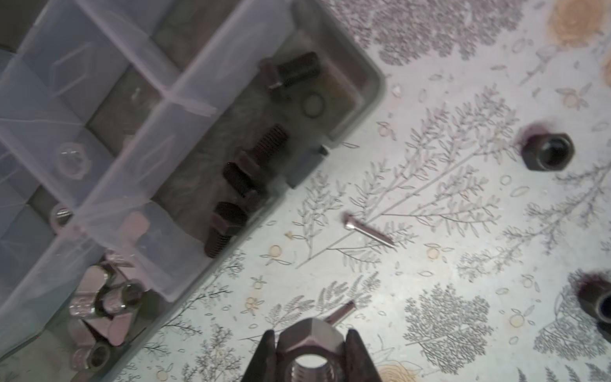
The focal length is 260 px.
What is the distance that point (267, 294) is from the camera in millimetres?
187

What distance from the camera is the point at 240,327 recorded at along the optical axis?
19.3 centimetres

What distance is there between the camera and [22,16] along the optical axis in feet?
0.553

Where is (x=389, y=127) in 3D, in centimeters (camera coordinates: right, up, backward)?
(5.2, 3.7, -16.2)

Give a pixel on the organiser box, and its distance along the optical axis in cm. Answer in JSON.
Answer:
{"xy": [368, 85], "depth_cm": 16.0}

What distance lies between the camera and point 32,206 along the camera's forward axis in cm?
19.6

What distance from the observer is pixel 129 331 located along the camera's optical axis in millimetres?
192

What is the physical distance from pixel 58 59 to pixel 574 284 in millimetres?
360

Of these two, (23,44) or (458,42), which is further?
(23,44)

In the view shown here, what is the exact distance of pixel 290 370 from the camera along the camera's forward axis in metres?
0.075

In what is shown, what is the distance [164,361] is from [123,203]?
12.6 centimetres

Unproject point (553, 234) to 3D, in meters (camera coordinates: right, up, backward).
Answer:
(0.156, -0.026, -0.160)

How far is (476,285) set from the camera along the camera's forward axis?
0.558 feet

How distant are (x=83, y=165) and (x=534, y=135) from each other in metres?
0.274

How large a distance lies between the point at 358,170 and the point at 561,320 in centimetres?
16.3

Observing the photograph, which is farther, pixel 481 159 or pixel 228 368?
pixel 228 368

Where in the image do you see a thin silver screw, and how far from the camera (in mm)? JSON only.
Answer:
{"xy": [368, 230], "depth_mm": 168}

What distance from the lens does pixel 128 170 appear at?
0.134 metres

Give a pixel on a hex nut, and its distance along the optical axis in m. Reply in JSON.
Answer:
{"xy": [311, 370], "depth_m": 0.075}
